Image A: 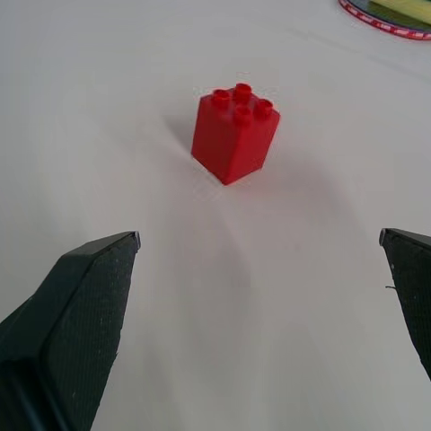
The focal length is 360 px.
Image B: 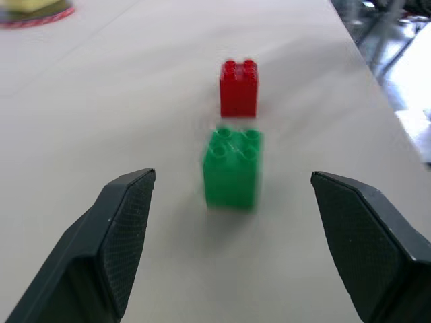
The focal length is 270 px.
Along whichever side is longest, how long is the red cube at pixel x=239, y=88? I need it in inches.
2
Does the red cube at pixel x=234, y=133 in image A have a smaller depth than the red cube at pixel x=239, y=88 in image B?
Yep.
